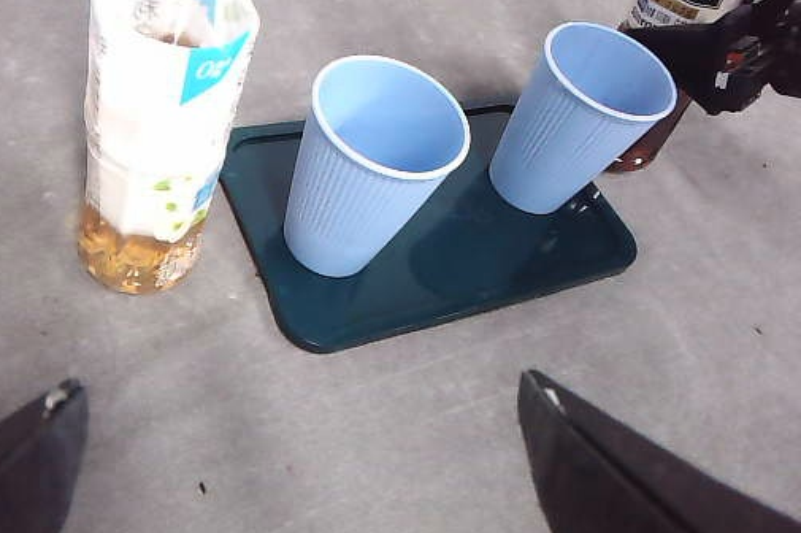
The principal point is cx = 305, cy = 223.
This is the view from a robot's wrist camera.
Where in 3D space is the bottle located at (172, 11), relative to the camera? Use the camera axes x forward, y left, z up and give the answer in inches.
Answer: (10.0, 1.8, 2.9)
